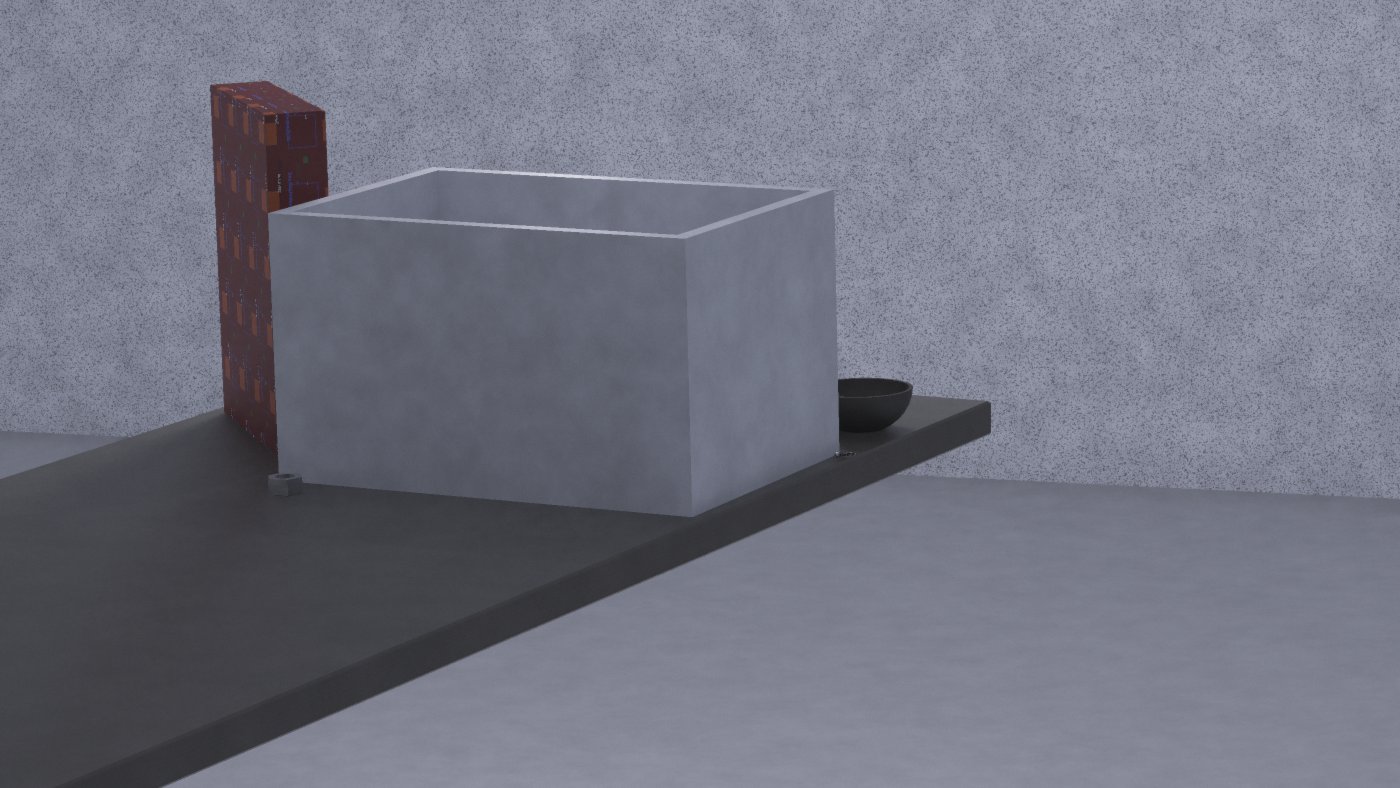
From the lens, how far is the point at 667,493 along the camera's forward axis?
4.036 meters

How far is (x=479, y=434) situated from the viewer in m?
4.107

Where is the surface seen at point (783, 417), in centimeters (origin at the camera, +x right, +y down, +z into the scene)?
(6.7, 1.9, 415.9)

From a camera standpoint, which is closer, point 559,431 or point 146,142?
point 559,431

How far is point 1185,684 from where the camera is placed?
631.8 centimetres

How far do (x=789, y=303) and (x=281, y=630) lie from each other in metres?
0.639

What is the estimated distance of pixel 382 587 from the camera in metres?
3.819

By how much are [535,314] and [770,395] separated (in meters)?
0.209

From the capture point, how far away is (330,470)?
417.9cm

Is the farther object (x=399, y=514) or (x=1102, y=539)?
(x=1102, y=539)

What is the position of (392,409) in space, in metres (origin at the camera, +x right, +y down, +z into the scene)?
(-0.246, 0.012, 4.141)

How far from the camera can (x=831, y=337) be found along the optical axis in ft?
13.869

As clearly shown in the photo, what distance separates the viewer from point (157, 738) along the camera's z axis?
11.174 feet

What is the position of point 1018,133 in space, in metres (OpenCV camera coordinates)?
(0.456, -0.373, 7.409)

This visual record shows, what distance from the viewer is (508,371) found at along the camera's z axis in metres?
4.084

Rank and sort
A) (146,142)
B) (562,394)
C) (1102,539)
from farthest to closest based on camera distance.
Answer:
(146,142)
(1102,539)
(562,394)

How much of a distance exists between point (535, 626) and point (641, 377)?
0.980 feet

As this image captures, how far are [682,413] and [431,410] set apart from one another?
227 millimetres

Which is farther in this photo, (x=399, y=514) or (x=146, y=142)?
(x=146, y=142)

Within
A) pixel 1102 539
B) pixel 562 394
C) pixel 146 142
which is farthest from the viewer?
pixel 146 142

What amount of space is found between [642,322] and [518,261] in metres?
0.117

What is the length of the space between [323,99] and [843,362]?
0.894 m

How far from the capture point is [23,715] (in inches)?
136.78
